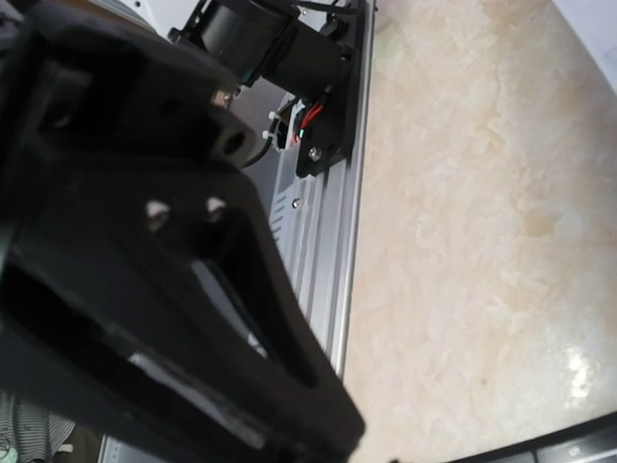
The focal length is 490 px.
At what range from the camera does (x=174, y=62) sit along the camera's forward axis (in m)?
0.10

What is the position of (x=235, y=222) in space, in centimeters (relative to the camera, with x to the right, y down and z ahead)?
(-1.8, -0.2, 12.6)

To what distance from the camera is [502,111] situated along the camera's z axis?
0.27 metres

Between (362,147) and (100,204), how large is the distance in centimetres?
32.1

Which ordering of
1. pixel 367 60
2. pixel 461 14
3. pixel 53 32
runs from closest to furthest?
pixel 53 32, pixel 461 14, pixel 367 60

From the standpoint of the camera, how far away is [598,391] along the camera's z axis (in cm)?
17.2

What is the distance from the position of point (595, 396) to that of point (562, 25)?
0.20 meters

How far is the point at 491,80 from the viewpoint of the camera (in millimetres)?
285

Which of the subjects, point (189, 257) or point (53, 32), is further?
point (189, 257)

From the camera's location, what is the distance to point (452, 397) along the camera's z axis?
23.1 centimetres

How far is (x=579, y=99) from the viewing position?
0.739 ft

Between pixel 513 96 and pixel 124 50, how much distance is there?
23.7 cm

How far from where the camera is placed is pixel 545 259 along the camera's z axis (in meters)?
0.21

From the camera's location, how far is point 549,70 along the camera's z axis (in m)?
0.25

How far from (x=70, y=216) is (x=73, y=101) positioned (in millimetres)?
26

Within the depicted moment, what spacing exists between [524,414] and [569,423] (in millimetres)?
22

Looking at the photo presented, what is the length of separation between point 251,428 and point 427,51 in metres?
0.33

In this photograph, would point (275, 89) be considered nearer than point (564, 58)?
No

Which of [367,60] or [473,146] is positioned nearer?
[473,146]

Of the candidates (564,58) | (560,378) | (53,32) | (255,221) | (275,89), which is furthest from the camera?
(275,89)

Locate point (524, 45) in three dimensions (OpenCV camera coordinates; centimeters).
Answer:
(13.2, -11.1, 27.0)

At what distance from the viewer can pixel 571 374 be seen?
0.18m

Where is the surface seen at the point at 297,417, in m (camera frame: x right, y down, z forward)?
(-0.001, 0.034, 0.088)
